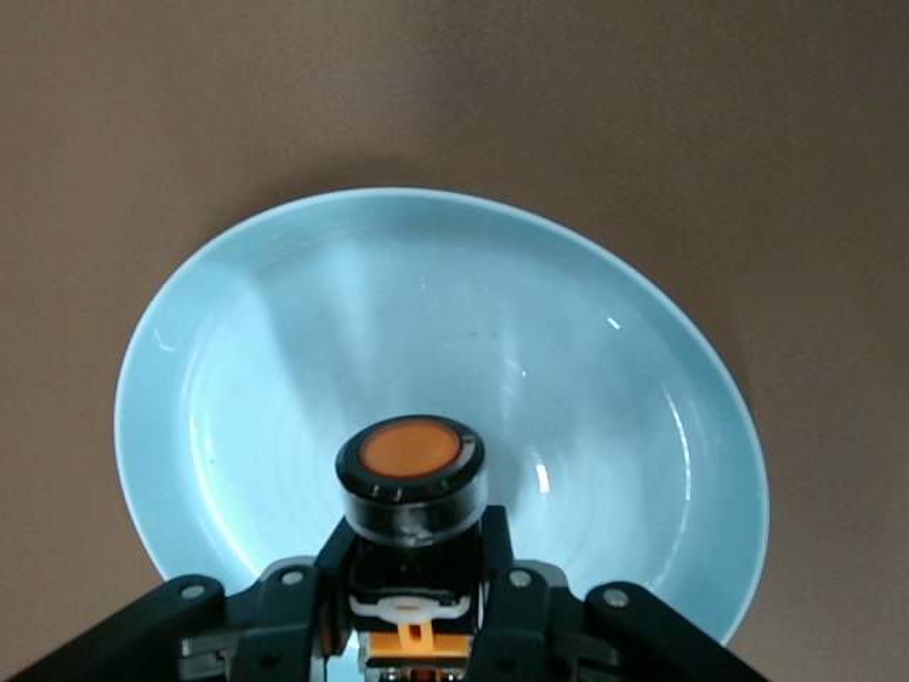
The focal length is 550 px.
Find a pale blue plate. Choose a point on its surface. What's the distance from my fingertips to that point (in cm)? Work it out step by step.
Where the fingertips would meet: pixel (424, 555), depth ≈ 16.4 cm
Pale blue plate: pixel (345, 311), depth ≈ 14.9 cm
Forward = object depth − fingertip depth = 14.9 − 16.4 = -1.5 cm
Right of the fingertips ≈ -2.0 cm
Down from the fingertips ≈ -7.2 cm
Distance = √(forward² + right² + down²) = √((-1.5)² + (-2.0)² + (-7.2)²) = 7.6 cm
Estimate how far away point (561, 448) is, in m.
0.153
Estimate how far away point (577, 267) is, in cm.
13.0
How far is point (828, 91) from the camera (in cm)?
11.8
